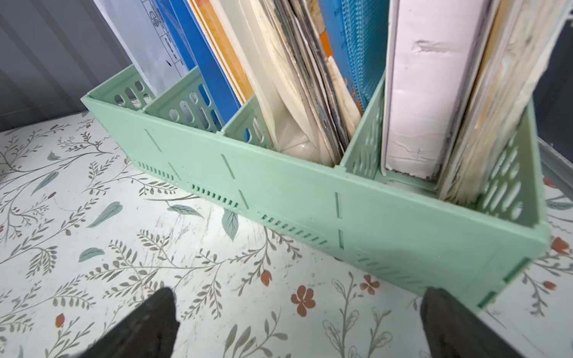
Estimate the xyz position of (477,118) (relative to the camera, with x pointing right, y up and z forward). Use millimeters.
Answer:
(107, 32, 135)

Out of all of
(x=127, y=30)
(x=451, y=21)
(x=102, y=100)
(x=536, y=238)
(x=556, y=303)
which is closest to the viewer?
(x=536, y=238)

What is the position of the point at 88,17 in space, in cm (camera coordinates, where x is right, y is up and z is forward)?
(-28.7, 22.1, 37.7)

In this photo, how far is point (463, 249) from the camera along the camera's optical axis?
116mm

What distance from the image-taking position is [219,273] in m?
0.209

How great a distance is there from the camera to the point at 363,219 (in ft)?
0.462

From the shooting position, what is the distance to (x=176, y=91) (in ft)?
0.734

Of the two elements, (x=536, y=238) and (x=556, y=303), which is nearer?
(x=536, y=238)

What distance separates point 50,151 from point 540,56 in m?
0.499

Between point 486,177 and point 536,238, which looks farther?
point 486,177

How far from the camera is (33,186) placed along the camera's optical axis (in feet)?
1.056

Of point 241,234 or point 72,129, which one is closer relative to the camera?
point 241,234

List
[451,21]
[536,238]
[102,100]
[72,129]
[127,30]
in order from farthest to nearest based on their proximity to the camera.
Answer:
[72,129] → [102,100] → [127,30] → [451,21] → [536,238]

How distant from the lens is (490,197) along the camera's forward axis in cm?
16.0

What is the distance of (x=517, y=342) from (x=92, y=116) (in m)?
0.526

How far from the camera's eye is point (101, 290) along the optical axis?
0.220 meters

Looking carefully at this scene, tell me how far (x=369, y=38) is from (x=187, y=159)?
161mm

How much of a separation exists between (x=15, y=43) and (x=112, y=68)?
0.123 meters

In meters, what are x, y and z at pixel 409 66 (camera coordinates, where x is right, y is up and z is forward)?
(0.074, 0.064, 0.145)

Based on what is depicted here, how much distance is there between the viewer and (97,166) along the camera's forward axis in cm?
32.1

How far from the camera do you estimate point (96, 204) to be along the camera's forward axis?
28.1 centimetres

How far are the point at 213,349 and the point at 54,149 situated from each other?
348 mm

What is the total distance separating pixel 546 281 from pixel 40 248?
1.322 ft
